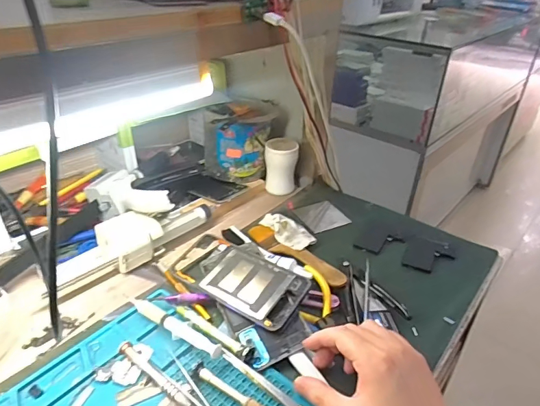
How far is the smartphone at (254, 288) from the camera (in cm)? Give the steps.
Edge pixels: (209, 256), (301, 301)
Physical span across the line of sight ≈ 11.5 cm
Span in the image = sqrt((301 - 209)^2 + (301 - 256)^2) = 102 px
Focal length ≈ 400 px
Distance from the camera = focal length * physical span / span in the image = 400 * 11.5 / 102 = 45.1 cm
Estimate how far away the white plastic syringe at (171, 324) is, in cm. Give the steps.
Edge pixels: (131, 301), (221, 353)
Physical span across the line of sight ≈ 10.9 cm
Span in the image = sqrt((221 - 131)^2 + (353 - 301)^2) = 104 px
Distance from the camera = focal length * physical span / span in the image = 400 * 10.9 / 104 = 41.9 cm
